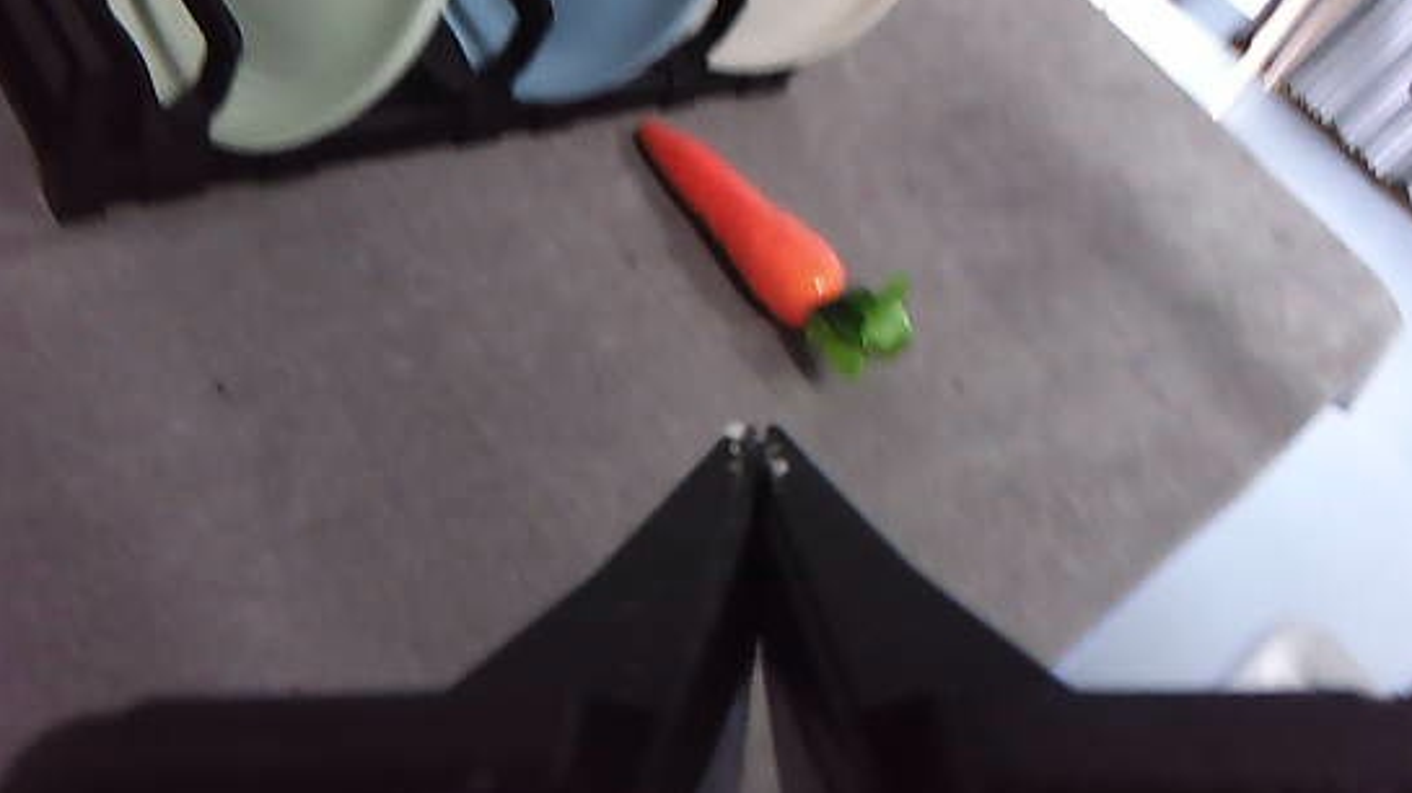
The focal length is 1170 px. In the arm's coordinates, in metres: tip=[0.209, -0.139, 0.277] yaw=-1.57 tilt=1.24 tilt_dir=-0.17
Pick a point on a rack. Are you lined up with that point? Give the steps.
Rack: pixel (498, 84)
Where the gripper would land, going straight down: below the picture
Gap right in the picture ≈ -0.019 m
Gap up in the picture ≈ 0.367 m
Picture right, in the arm's axes = (cos(yaw), sin(yaw)) = (cos(-1.57), sin(-1.57)) = (0.001, -1.000)
Picture up, in the arm's axes = (-sin(yaw), cos(yaw)) = (1.000, 0.001)
Move = gap right × picture right + gap up × picture up = -0.019 × (0.001, -1.000) + 0.367 × (1.000, 0.001) = (0.367, 0.019) m
New position = tip + move = (0.209, -0.139) + (0.367, 0.019) = (0.576, -0.120) m
Distance to move = √(0.367² + 0.019²) = 0.367 m
Lined up (within 0.02 m)? 0.367 ≥ 0.02, so no
